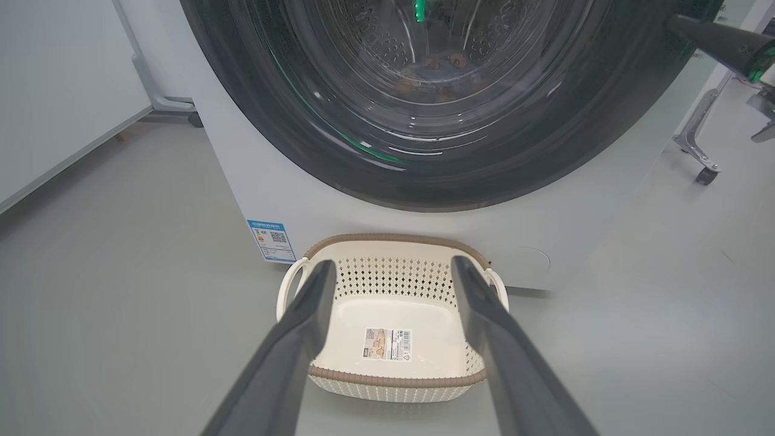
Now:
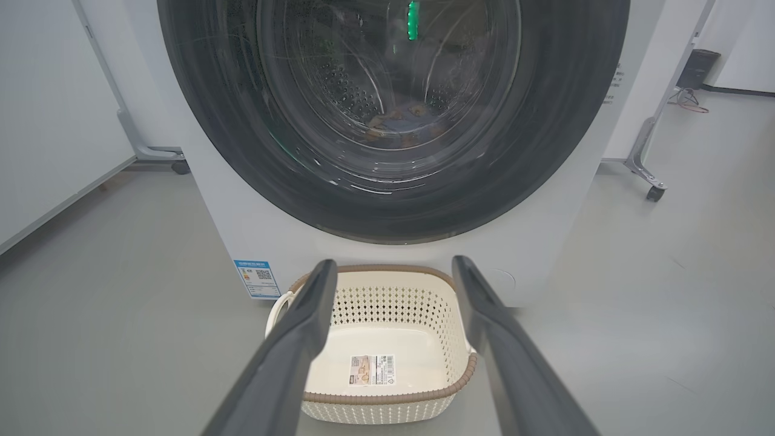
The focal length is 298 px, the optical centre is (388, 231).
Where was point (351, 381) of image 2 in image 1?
[365, 354]
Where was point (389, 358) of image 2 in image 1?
[405, 334]
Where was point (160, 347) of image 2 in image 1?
[172, 304]
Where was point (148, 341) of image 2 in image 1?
[161, 297]
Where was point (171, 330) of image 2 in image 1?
[184, 288]
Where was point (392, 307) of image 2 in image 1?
[412, 281]
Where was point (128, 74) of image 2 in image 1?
[142, 17]
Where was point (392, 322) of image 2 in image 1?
[410, 296]
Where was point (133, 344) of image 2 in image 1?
[146, 300]
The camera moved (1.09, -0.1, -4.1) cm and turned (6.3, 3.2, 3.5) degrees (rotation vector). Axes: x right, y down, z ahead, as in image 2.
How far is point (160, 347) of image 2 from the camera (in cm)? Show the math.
Same point in image 1: (172, 304)
Lens distortion: too large to triangulate
Estimated depth ≈ 48.1 cm
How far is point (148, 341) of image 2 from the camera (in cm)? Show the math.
Same point in image 1: (161, 297)
Lens distortion: too large to triangulate
Estimated depth ≈ 48.4 cm
